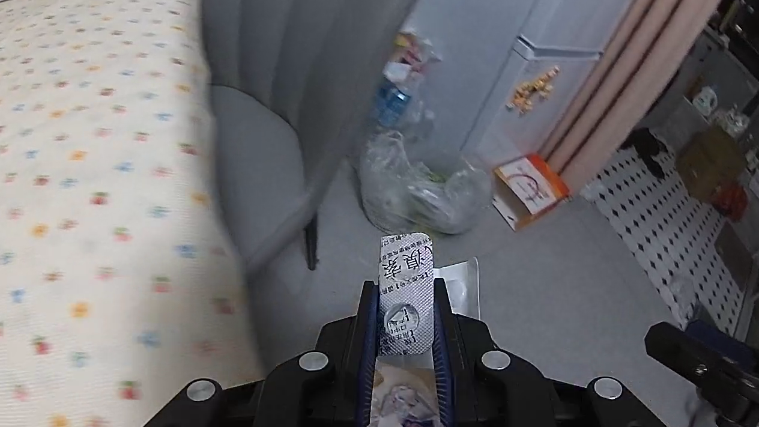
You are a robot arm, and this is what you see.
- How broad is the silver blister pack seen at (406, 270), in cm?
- The silver blister pack seen at (406, 270) is roughly 1.7 cm across.
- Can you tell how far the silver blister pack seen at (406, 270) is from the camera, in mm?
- Along the camera's viewing axis, the silver blister pack seen at (406, 270) is 119 mm out.
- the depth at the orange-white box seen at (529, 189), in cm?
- From where the picture was taken, the orange-white box seen at (529, 189) is about 120.8 cm away.
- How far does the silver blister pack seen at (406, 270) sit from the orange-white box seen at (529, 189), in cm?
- Between the orange-white box seen at (529, 189) and the silver blister pack seen at (406, 270), the distance is 117.4 cm.
